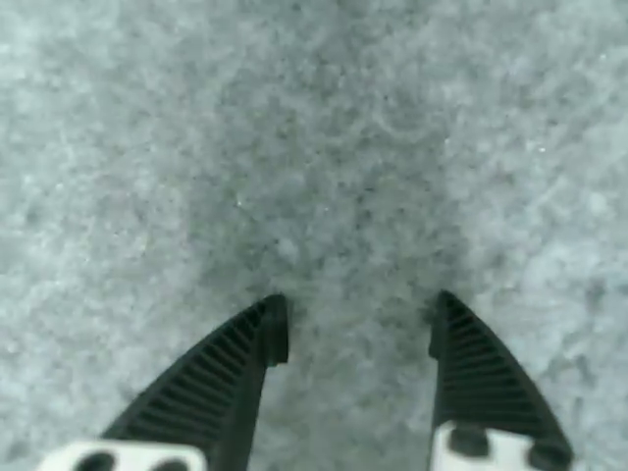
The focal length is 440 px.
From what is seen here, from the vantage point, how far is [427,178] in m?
0.115

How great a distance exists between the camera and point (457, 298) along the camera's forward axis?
0.379 feet

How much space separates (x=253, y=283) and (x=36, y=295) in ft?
0.196

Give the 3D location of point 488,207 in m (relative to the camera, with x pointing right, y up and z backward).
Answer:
(0.046, 0.008, -0.116)

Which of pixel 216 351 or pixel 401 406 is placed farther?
pixel 401 406

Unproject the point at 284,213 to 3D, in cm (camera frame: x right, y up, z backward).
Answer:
(-0.8, 0.6, -11.7)

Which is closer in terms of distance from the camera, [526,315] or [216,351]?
[216,351]

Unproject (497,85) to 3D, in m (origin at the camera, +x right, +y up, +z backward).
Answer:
(0.046, 0.038, -0.111)

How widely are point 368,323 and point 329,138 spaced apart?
51 millimetres

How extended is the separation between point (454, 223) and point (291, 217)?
4.3cm

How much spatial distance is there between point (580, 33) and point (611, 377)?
9.2cm

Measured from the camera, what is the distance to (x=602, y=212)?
116mm

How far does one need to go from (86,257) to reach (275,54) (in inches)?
2.88

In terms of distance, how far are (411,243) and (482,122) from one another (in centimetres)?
3.5

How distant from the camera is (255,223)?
4.64 inches

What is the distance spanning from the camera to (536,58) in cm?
10.9

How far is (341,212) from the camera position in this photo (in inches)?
4.61

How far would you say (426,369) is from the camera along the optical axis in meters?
0.124

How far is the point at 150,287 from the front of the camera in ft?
0.399

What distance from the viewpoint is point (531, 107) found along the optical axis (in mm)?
112
